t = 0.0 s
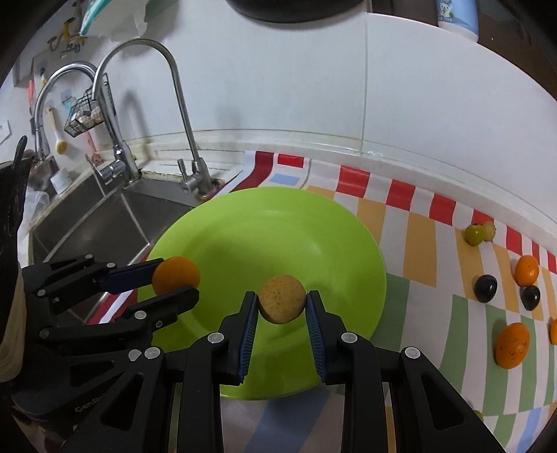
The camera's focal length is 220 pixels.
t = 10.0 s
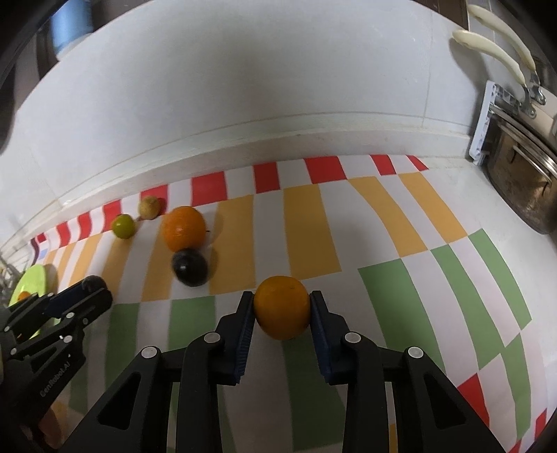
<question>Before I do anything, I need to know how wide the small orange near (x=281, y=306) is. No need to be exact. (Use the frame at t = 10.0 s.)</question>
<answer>About 1 in</answer>
